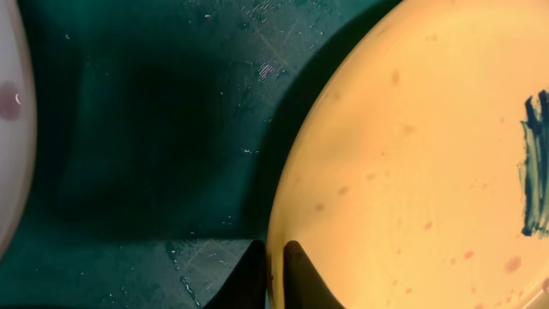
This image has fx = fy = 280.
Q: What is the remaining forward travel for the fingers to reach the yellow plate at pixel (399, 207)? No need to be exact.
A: The remaining forward travel before the fingers are even with the yellow plate at pixel (399, 207) is 2 centimetres.
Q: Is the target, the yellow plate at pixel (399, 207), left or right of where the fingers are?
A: Relative to the gripper, the yellow plate at pixel (399, 207) is on the right.
